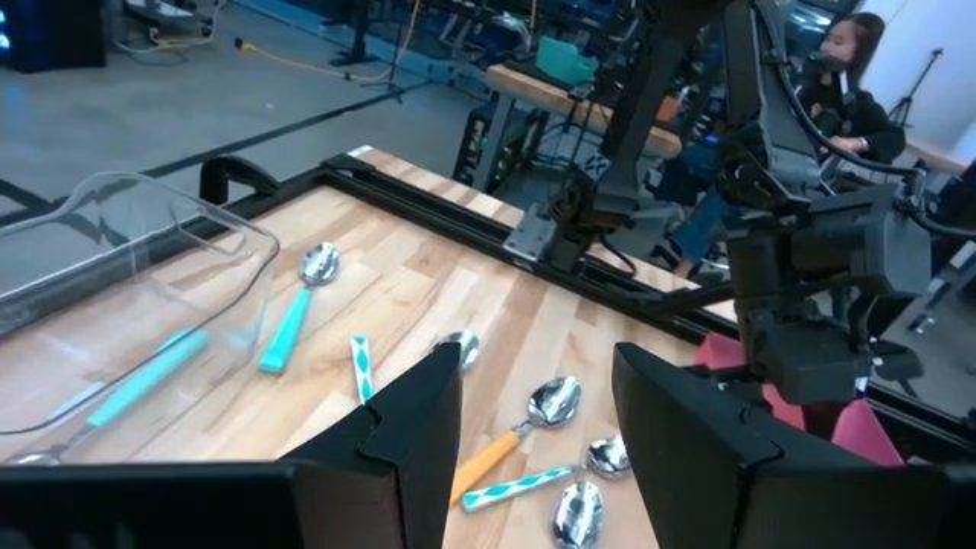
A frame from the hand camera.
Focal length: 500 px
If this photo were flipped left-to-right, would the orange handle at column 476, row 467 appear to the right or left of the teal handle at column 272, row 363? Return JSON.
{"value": "left"}

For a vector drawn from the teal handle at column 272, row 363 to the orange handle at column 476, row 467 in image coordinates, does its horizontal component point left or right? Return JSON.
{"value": "right"}

